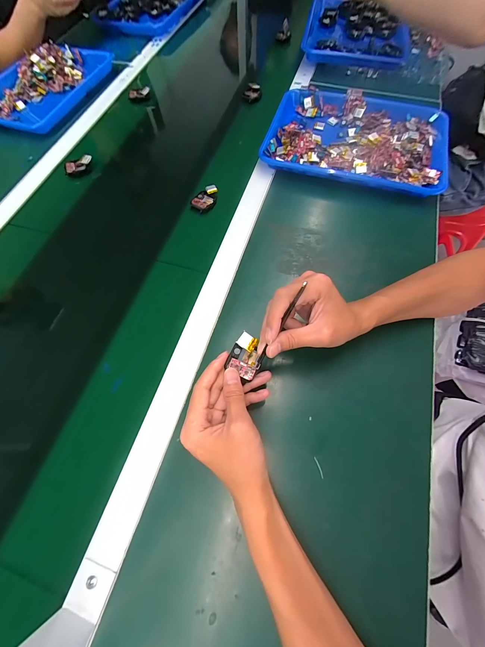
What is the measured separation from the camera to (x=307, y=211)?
0.46 meters

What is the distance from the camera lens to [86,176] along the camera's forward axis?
0.53m

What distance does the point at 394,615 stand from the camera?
24.1 cm

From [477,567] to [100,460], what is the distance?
1.623ft

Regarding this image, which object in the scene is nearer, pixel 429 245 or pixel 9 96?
pixel 429 245

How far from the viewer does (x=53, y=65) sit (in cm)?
63.9

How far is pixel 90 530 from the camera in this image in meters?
0.34

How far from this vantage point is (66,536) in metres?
0.32

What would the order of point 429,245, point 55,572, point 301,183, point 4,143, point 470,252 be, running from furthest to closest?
point 4,143, point 301,183, point 429,245, point 470,252, point 55,572

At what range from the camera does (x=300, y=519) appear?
0.27m

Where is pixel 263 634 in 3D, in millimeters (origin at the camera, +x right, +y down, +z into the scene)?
(20, 294, 241)

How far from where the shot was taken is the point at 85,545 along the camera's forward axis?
12.60 inches

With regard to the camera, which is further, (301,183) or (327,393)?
(301,183)

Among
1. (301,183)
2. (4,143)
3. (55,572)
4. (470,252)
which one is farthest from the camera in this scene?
(4,143)

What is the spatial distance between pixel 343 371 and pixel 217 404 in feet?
0.57

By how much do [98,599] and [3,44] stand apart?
1.22m

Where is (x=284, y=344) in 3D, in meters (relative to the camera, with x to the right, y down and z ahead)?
(0.045, 0.023, 0.274)

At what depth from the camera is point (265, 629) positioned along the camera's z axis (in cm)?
24.3

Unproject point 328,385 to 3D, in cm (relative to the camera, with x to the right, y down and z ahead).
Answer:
(11.2, 8.2, 33.4)

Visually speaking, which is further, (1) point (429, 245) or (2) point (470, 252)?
(1) point (429, 245)

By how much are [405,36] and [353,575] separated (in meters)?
1.06

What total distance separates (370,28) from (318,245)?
0.73 metres

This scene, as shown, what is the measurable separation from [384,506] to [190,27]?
55.29 inches
